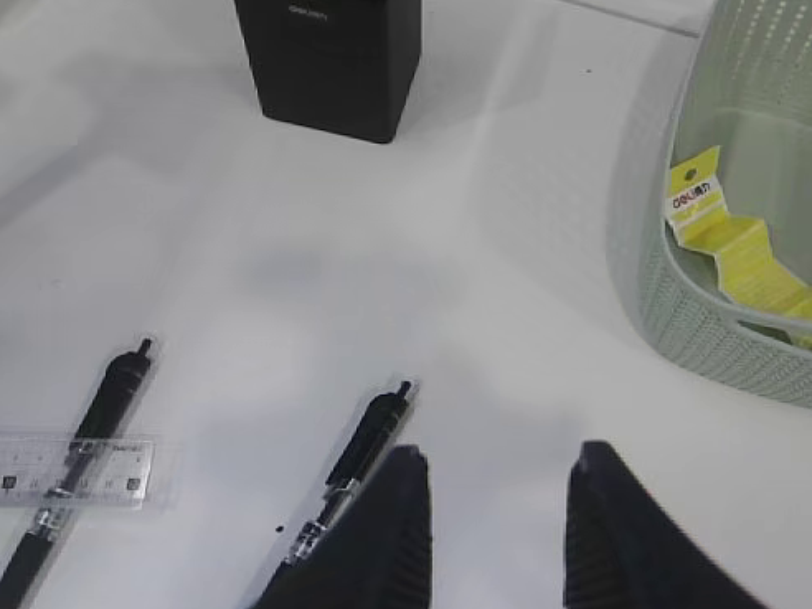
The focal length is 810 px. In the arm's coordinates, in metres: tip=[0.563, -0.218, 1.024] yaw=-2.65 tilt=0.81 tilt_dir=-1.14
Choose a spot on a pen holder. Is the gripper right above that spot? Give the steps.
Pen holder: pixel (332, 58)
Spot straight below the gripper: (447, 571)
Offset right in the picture ≈ -0.059 m
Offset up in the picture ≈ 0.233 m
Picture right, in the arm's axes = (cos(yaw), sin(yaw)) = (cos(-2.65), sin(-2.65)) = (-0.882, -0.472)
Picture up, in the arm's axes = (-sin(yaw), cos(yaw)) = (0.472, -0.882)
Move = offset right × picture right + offset up × picture up = -0.059 × (-0.882, -0.472) + 0.233 × (0.472, -0.882) = (0.162, -0.178) m
Goal = tip + move = (0.563, -0.218) + (0.162, -0.178) = (0.725, -0.396) m
Length of the move = √(0.162² + (-0.178)²) = 0.241 m
Lined up (within 0.02 m)? 0.241 ≥ 0.02, so no
